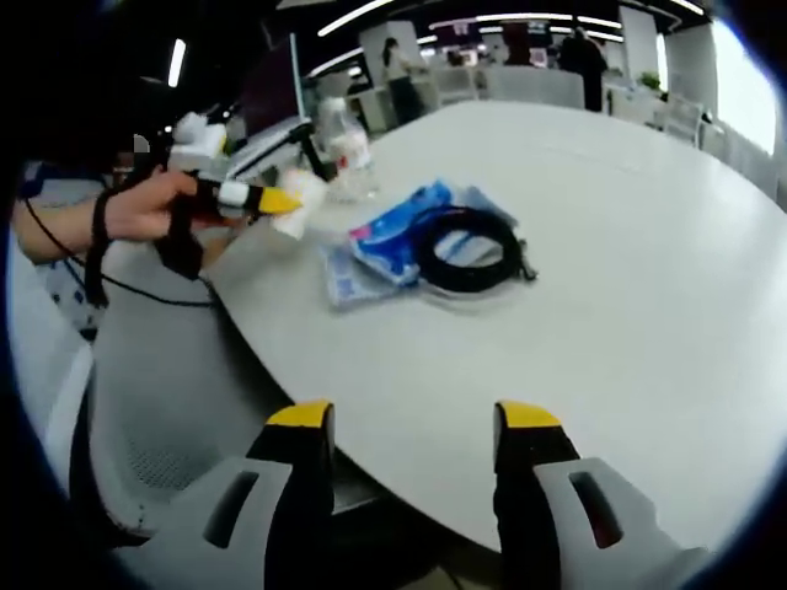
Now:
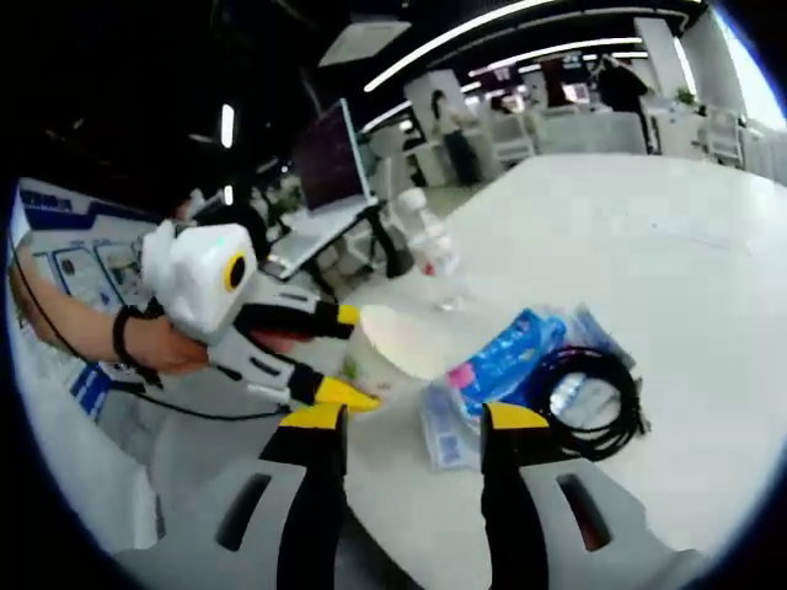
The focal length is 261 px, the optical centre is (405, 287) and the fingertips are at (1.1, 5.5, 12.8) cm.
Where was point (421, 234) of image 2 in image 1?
[340, 135]
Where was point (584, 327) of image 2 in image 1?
[471, 196]
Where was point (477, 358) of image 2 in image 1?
[375, 221]
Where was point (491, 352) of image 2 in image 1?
[387, 217]
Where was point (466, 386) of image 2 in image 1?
[363, 240]
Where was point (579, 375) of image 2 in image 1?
[463, 232]
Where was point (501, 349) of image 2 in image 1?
[396, 215]
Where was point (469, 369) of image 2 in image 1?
[367, 229]
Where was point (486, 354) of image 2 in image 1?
[383, 219]
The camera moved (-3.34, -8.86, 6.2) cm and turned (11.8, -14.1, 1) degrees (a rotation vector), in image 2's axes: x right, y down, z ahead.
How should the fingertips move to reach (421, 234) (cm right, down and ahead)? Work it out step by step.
Same point in image 1: (340, 135)
Lens distortion: too large to triangulate
Depth by eye ~ 31.7 cm
Right of the camera ~ 2.0 cm
Down from the camera ~ -6.6 cm
From the fingertips = (right, down, depth) - fingertips = (2.0, -6.6, 31.7) - (1.1, 5.5, 12.8) = (0.9, -12.1, 18.9) cm
Is that point where the fingertips would close? no
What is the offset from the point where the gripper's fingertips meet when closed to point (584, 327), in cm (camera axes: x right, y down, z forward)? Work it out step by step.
Same point in image 1: (471, 196)
Lens distortion: too large to triangulate
Depth by eye ~ 22.1 cm
Right of the camera ~ 18.5 cm
Down from the camera ~ 4.1 cm
From the fingertips = (right, down, depth) - fingertips = (18.5, 4.1, 22.1) - (1.1, 5.5, 12.8) = (17.4, -1.4, 9.3) cm
Is that point where the fingertips would close? no
